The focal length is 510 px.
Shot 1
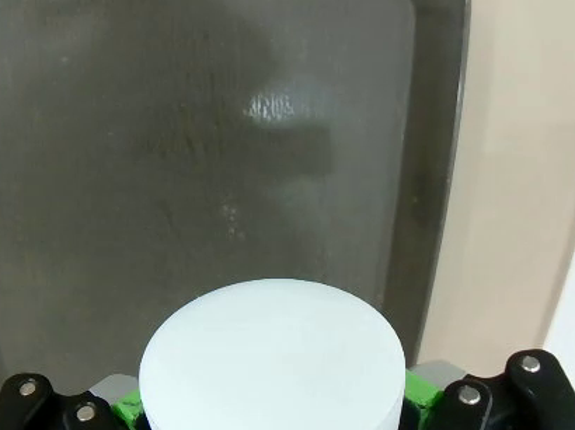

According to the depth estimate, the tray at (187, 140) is 10.0 inches from the camera.
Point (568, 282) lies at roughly 13.5 inches from the camera.
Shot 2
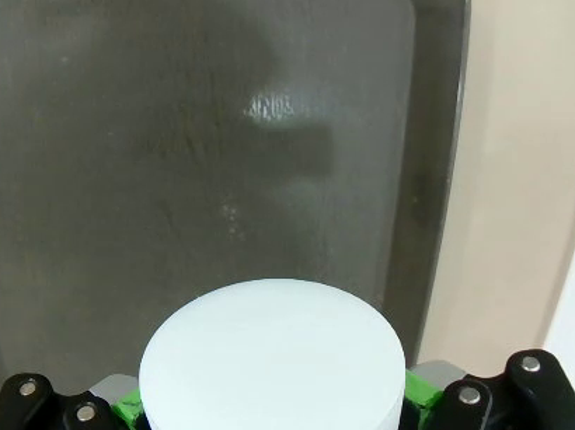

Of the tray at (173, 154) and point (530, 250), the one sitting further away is point (530, 250).
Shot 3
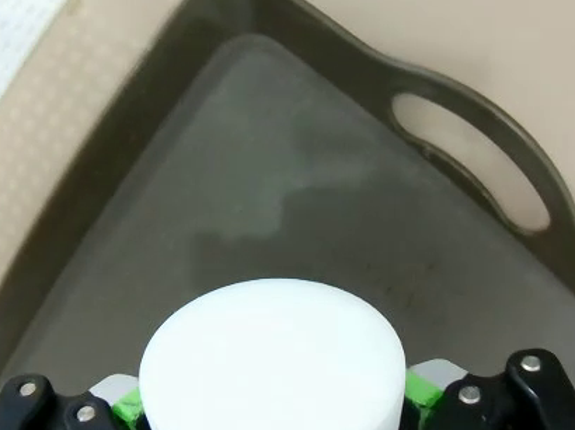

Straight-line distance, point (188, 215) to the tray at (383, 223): 3.8 inches.
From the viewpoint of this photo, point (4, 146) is 10.9 inches away.
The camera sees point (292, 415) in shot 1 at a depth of 3.6 inches.
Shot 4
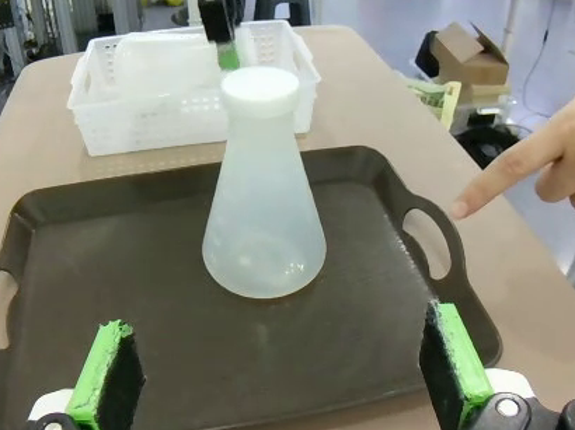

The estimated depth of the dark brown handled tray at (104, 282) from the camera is 16.7 inches.
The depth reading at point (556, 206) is 74.1 inches.
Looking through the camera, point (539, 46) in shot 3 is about 8.4 inches away.
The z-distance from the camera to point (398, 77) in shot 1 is 10.3 inches.
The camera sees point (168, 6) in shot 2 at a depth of 9.0 inches.
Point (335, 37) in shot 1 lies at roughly 9.7 inches from the camera.
